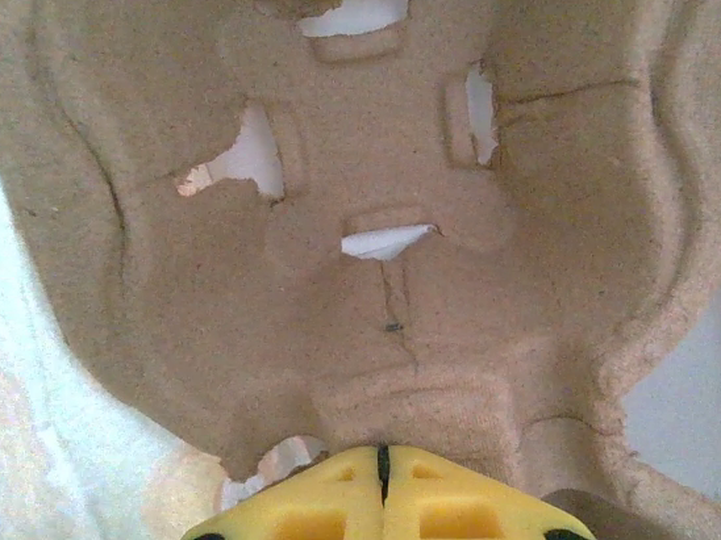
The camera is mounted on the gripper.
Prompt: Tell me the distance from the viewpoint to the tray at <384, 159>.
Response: 11.4 centimetres

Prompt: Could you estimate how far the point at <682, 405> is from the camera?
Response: 12.2 centimetres

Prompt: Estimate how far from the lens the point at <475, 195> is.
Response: 11.3 centimetres

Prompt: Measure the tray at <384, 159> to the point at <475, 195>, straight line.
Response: 2.2 centimetres

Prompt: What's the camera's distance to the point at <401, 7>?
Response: 10.8 centimetres

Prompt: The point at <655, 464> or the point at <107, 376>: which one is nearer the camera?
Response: The point at <107, 376>

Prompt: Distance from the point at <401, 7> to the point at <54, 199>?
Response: 7.7 centimetres

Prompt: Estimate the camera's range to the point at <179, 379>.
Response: 9.4 centimetres

